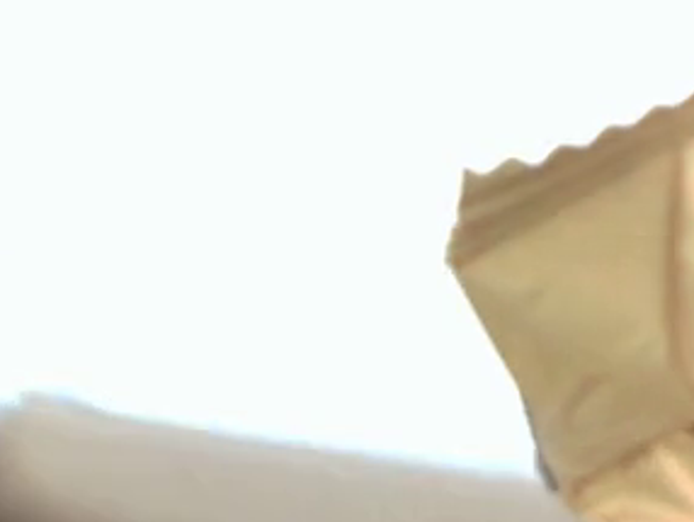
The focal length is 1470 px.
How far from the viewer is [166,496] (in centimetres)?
32.8

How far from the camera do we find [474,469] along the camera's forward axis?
1.026 feet

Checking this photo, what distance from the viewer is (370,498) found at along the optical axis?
12.58 inches

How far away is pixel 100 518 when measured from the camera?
334 millimetres

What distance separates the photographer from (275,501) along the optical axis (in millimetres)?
323

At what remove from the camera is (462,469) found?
31.3 cm
